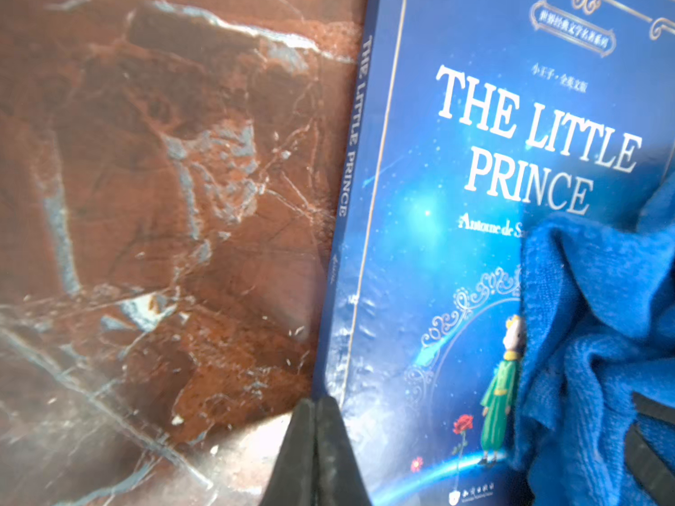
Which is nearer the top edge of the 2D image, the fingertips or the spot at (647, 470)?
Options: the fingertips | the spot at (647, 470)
the fingertips
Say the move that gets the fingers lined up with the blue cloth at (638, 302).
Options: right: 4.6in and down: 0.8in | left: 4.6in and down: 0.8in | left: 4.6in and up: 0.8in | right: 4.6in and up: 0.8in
right: 4.6in and up: 0.8in
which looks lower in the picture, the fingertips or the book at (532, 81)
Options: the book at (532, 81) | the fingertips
the fingertips
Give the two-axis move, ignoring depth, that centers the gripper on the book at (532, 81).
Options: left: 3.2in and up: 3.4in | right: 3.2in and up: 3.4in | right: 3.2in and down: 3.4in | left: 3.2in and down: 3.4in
right: 3.2in and up: 3.4in
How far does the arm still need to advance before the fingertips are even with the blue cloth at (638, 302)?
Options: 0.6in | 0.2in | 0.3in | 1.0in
1.0in
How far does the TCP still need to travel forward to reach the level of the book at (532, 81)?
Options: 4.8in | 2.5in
2.5in
